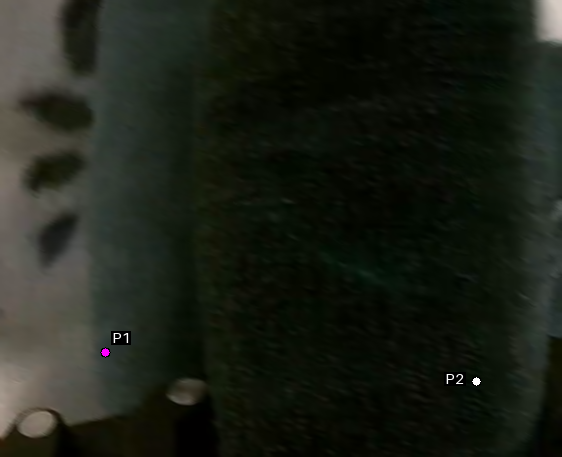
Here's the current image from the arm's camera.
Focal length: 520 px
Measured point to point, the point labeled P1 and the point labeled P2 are 102 mm apart.
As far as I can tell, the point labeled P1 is 136 mm from the camera.
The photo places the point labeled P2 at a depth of 70 mm.
